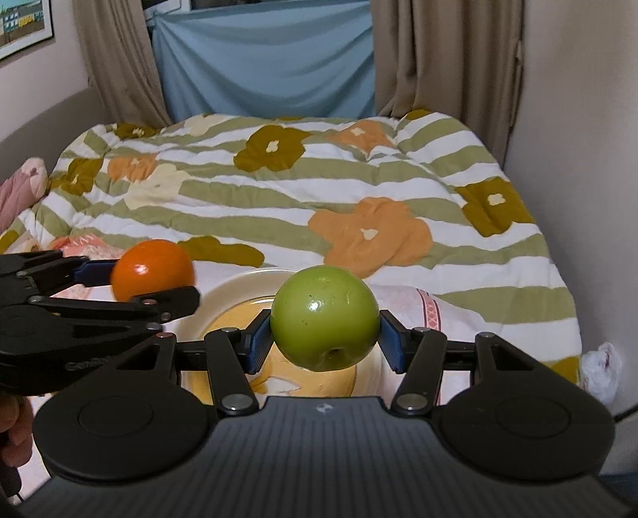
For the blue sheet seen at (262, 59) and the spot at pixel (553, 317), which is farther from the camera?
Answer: The blue sheet seen at (262, 59) is the more distant one.
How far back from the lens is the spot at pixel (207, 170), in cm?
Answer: I'd say 89.7 centimeters.
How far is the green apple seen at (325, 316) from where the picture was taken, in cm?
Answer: Depth: 11.6 centimeters.
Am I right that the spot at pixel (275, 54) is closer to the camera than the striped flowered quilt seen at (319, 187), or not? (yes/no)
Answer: No.
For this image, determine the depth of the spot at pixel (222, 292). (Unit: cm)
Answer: 30.2 centimeters or so.
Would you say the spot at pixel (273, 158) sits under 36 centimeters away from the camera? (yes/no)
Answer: No.
